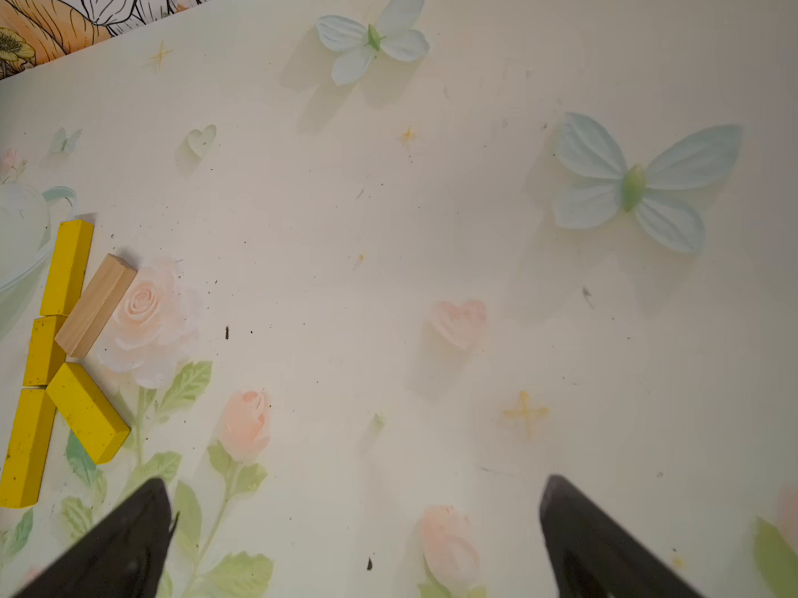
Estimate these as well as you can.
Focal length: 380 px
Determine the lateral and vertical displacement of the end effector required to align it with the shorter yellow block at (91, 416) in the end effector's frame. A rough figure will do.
left by 9 inches / down by 6 inches

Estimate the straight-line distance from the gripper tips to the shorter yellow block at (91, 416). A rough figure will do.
approximately 13 inches

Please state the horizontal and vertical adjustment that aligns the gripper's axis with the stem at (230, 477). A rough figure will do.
left by 4 inches / down by 7 inches

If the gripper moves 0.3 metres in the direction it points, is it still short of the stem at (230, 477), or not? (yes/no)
no

